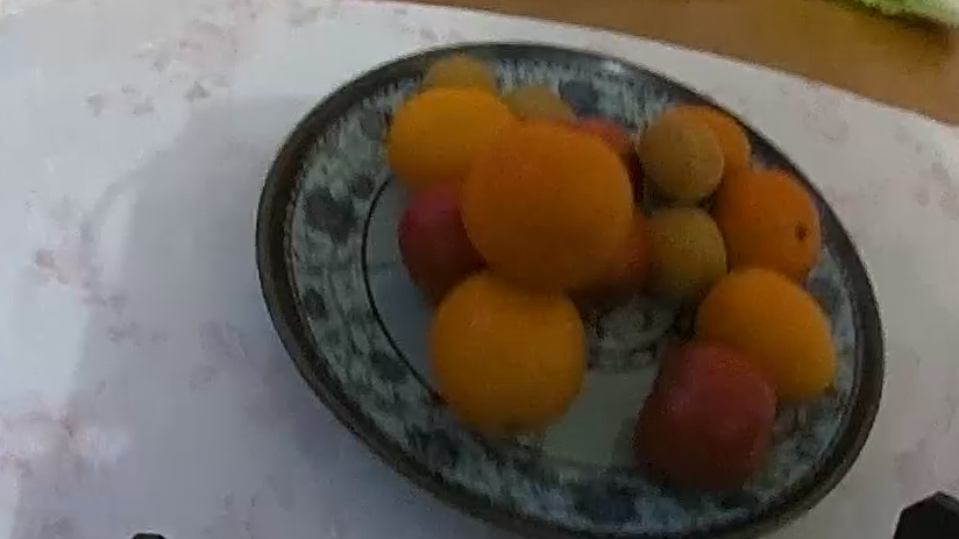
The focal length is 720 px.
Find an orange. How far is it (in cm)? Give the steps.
Position in the image: (502, 342)
Opposite edges: (430, 352), (584, 352)
Size in the image = 584 - 430 = 154 px
Real size ≈ 3.3 cm
Distance = focal length · real size / size in the image = 720 · 3.3 / 154 = 15.4 cm
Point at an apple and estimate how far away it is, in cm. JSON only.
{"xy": [702, 432], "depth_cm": 14.0}
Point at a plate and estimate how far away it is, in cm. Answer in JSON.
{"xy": [347, 311], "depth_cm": 17.2}
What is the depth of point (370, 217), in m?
0.193
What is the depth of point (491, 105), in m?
0.184
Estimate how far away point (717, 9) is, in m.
0.332
